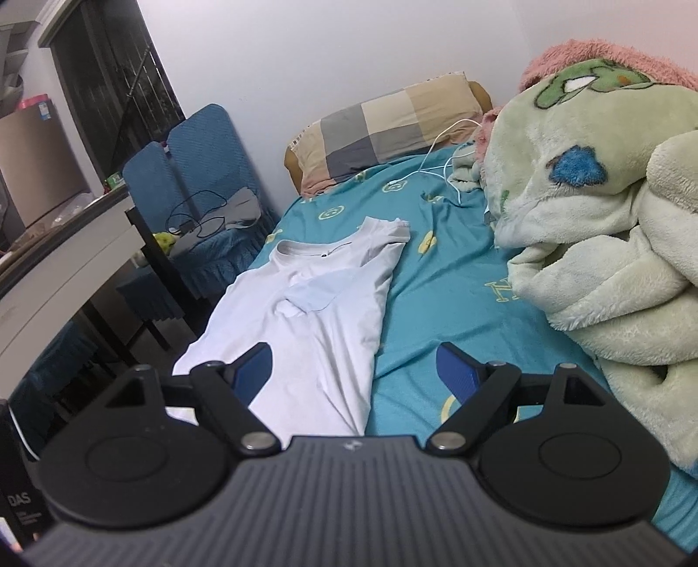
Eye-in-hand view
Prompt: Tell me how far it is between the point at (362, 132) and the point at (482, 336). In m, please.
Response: They're about 0.881 meters apart.

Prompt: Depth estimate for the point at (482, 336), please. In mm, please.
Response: Around 349 millimeters.

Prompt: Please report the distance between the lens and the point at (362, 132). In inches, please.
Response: It's 40.6 inches away.

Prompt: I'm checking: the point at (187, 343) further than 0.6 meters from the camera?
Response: Yep

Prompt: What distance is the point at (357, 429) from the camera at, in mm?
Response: The camera is 277 millimeters from the point at (357, 429).

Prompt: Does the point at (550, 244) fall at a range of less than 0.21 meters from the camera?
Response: Nope

